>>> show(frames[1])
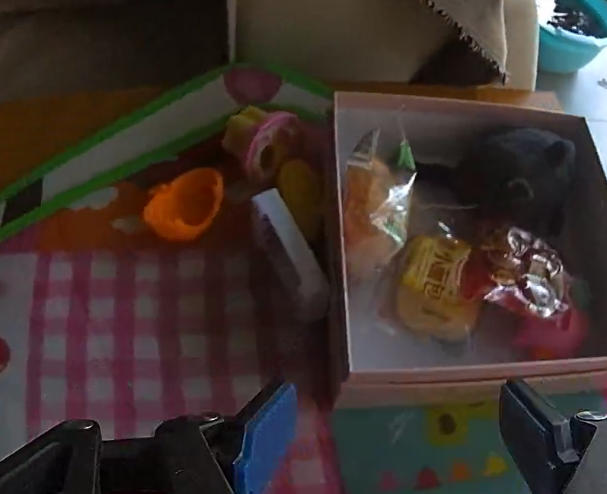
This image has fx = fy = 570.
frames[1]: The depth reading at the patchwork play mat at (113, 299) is 0.365 metres.
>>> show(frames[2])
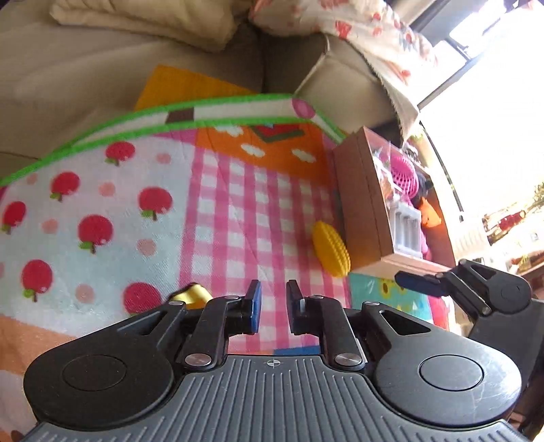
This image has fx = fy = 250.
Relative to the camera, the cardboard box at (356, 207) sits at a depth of 0.309 metres.
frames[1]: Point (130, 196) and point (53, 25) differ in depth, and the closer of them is point (130, 196).
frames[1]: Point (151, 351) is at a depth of 0.350 metres.
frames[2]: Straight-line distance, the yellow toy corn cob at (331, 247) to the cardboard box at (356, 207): 0.080 metres.
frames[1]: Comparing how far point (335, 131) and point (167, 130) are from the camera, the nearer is point (335, 131).
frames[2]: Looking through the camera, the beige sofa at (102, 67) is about 0.317 metres away.
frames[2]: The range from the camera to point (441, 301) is 0.381 metres.
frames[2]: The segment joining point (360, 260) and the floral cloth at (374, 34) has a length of 0.403 metres.
